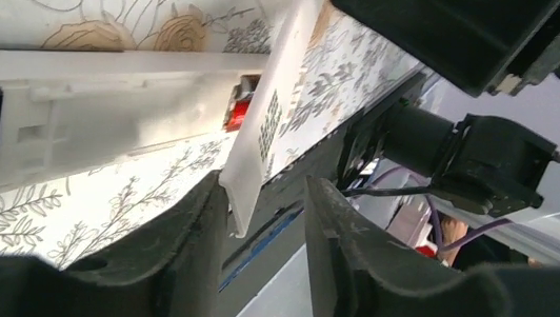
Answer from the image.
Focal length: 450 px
* **estimated depth of the surface at 523,196 (cm):** 38.4
* **the surface at 357,274 camera distance (cm):** 7.1
* **the surface at 375,123 rearward offset from the surface at 244,28 (cm):** 22.8
